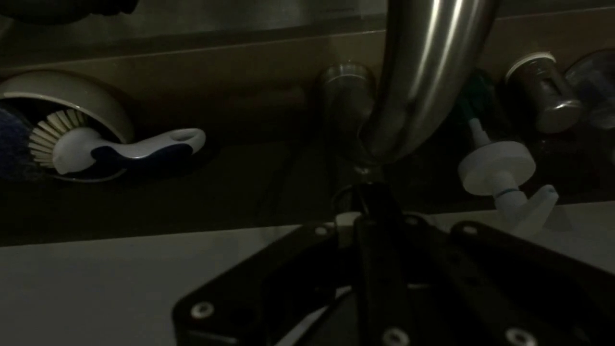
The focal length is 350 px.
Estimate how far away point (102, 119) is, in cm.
32.8
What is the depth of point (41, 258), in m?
0.385
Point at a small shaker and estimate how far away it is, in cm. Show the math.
Position in the image: (536, 83)
Endpoints: (522, 58), (565, 129)
Size in the image = √((565 − 522)² + (129 − 58)²) = 83 px
True size ≈ 7.9 cm
Distance = focal length × true size ÷ size in the image = 350 × 7.9 ÷ 83 = 33.3 cm
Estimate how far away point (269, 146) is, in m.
0.420
